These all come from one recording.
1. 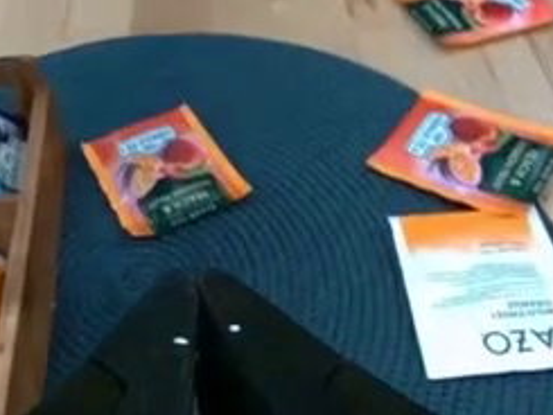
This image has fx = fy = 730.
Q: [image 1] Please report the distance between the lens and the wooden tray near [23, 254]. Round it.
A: Close to 11 inches.
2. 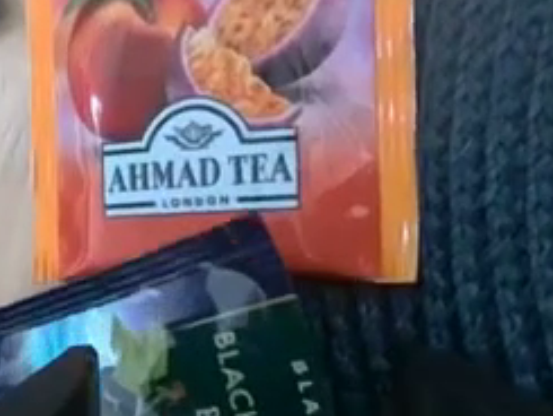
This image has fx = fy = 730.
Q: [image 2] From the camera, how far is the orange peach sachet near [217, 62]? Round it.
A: The orange peach sachet near [217, 62] sits about 4 inches away.
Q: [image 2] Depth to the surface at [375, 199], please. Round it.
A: Looks like 4 inches.
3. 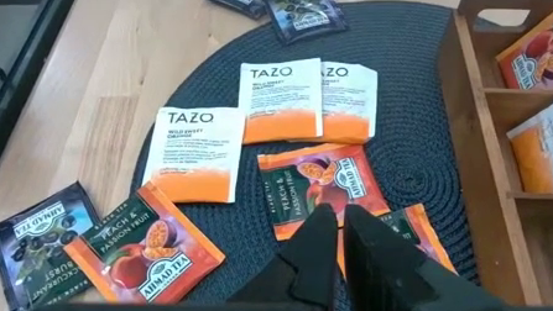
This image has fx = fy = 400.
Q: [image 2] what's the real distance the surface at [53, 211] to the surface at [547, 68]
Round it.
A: Looks like 3 inches.
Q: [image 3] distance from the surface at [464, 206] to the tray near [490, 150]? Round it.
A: Around 2 inches, point to point.
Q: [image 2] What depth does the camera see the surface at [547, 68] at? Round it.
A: Estimated at 4 inches.
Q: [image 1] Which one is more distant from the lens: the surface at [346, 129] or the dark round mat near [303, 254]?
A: It would be the surface at [346, 129].
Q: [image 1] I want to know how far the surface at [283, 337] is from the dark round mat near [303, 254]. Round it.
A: They're about 11 inches apart.
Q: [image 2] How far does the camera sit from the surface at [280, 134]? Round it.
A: Depth: 4 inches.
